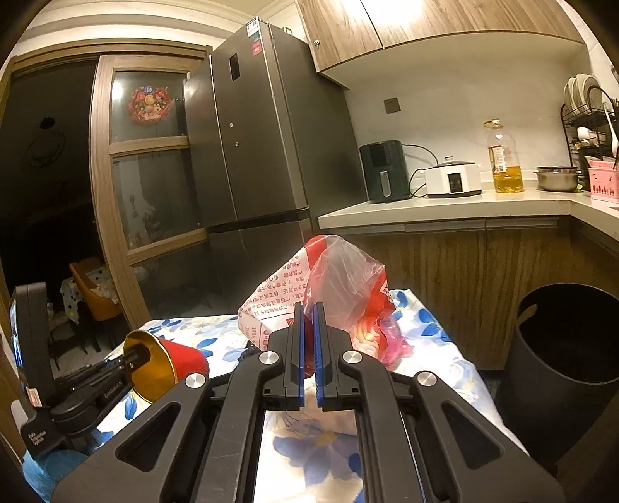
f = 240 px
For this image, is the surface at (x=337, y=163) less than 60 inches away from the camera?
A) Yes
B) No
A
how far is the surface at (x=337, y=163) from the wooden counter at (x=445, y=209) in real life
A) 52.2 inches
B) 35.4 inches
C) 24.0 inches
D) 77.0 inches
C
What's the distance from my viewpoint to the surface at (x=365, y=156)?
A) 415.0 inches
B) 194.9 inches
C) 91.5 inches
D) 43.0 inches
D
